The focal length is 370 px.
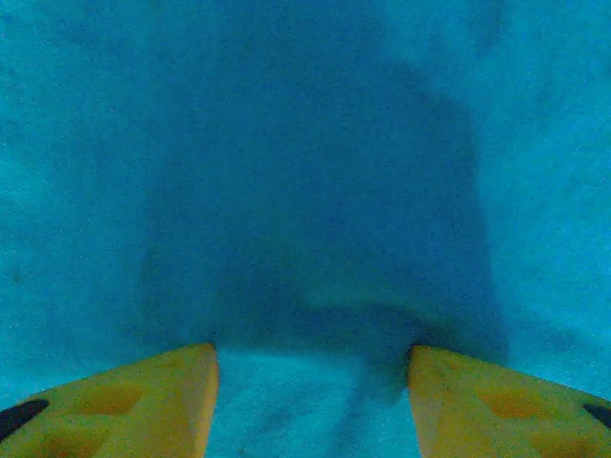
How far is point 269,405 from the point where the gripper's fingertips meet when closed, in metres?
0.015

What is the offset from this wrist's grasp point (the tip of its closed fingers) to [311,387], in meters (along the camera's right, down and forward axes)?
(0.000, 0.006, 0.000)

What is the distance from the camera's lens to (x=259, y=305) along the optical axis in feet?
0.290

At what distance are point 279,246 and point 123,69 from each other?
50mm

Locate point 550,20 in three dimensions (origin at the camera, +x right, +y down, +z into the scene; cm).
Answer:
(4.7, -4.0, 7.1)

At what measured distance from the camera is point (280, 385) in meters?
0.093

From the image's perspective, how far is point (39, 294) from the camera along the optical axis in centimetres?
9.0

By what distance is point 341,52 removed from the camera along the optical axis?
0.074 m

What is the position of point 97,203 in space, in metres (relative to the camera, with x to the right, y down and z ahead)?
(-0.048, -0.006, 0.085)

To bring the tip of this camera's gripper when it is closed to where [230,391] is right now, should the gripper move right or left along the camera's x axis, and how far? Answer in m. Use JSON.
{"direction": "left", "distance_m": 0.020}

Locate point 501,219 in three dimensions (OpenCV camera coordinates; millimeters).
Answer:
(43, -2, 80)

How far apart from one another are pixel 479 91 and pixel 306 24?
0.121 ft

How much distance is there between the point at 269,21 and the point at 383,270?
5.7 centimetres

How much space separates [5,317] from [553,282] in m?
0.132

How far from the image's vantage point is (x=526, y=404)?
68 mm

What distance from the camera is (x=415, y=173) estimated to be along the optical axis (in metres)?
0.079

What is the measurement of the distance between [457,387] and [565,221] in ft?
0.143

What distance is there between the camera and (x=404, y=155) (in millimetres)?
78

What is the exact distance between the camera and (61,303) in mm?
91

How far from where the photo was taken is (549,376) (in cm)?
8.9

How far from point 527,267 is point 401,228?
30 mm
